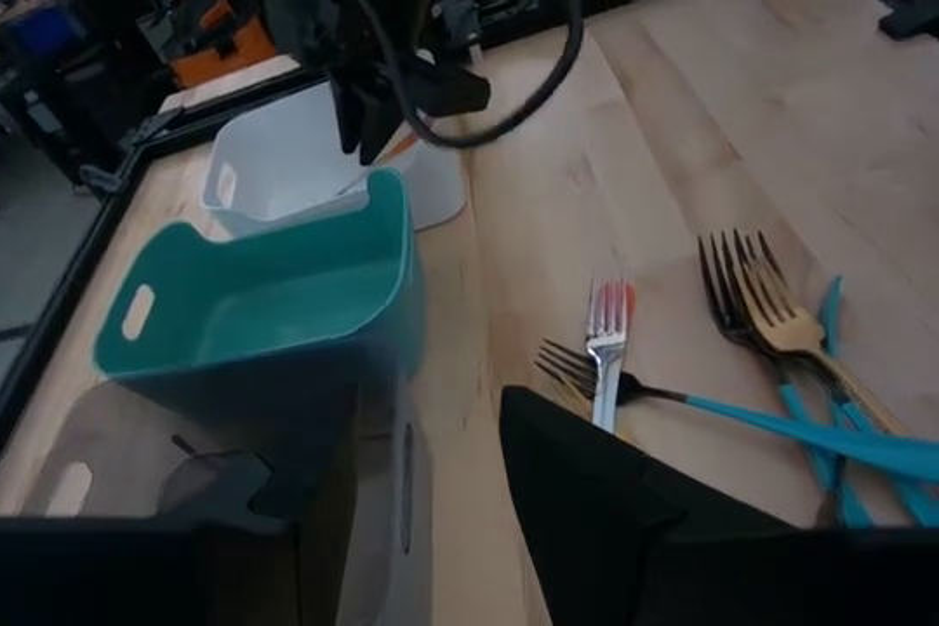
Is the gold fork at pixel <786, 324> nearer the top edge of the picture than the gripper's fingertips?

yes

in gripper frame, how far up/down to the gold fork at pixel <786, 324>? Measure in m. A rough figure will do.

down by 0.04

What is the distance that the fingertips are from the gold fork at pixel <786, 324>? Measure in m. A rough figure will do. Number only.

0.25

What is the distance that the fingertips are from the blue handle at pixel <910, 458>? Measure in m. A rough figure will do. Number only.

0.23

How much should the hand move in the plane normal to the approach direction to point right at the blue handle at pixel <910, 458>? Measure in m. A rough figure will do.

right by 0.20 / down by 0.07

